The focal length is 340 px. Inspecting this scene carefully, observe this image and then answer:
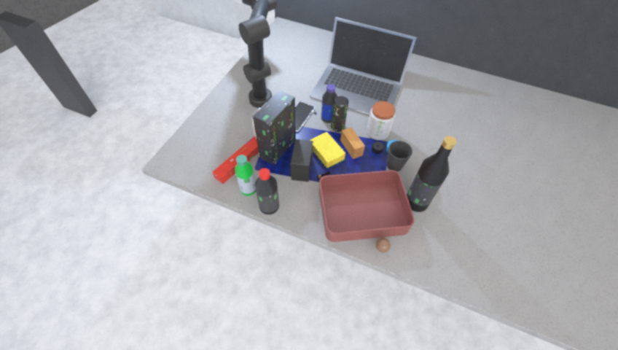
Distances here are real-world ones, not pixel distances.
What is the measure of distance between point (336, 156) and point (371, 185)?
0.493ft

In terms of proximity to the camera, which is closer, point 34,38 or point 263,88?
point 263,88

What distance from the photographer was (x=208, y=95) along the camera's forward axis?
1.359m

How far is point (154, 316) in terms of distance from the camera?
1.576 m

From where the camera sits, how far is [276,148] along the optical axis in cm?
112.6

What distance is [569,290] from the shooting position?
0.949m

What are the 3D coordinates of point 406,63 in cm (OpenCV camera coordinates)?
(37.9, -43.3, 134.0)

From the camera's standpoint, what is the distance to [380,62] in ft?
4.506

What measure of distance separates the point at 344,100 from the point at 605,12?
0.916 meters

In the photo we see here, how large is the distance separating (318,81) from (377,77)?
245 millimetres

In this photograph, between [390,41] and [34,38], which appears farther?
[34,38]

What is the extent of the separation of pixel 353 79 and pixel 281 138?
0.481 metres

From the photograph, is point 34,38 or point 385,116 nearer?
point 385,116

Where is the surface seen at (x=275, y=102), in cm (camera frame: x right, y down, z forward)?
(-10.2, -22.3, 105.6)

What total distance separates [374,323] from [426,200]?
828mm

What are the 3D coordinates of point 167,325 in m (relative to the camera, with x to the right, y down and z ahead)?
(-0.642, 0.681, 1.556)

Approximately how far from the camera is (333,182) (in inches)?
43.91

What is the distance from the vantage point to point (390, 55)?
1.341 meters

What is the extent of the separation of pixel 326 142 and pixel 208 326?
1021 mm

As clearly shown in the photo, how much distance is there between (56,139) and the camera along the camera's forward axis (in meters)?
2.159

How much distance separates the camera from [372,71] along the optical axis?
55.50 inches
